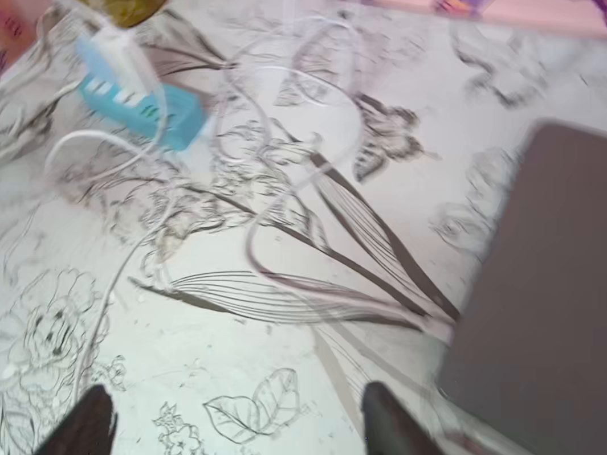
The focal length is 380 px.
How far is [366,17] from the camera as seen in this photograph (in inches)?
16.82

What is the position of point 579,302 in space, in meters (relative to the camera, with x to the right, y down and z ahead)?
(0.160, 0.040, 0.268)

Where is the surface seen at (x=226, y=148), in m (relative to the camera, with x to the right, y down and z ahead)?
(-0.077, -0.073, 0.366)

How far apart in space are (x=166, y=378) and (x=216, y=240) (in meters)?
0.11

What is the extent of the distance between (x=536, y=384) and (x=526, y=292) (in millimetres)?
50

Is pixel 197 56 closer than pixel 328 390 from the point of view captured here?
No

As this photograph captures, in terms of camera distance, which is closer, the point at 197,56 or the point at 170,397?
the point at 170,397

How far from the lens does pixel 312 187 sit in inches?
13.25

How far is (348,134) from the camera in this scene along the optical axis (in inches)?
14.08

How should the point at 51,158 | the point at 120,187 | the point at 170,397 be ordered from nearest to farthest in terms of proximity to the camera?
the point at 170,397, the point at 120,187, the point at 51,158

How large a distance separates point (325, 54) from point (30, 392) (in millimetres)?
398

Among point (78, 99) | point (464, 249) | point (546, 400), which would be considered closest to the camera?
point (546, 400)

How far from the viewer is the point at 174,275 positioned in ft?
1.02

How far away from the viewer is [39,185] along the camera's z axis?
0.37m

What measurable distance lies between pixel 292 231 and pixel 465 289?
126 millimetres

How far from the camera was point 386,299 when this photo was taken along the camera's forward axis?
0.949ft

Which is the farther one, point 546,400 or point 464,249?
point 464,249

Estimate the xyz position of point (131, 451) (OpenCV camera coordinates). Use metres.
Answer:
(-0.118, 0.141, 0.259)

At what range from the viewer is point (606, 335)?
259 millimetres

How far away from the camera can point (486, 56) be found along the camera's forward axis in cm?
38.0

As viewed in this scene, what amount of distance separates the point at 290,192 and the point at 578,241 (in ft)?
0.64

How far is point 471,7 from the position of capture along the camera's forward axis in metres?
0.43

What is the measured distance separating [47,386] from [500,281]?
13.16 inches
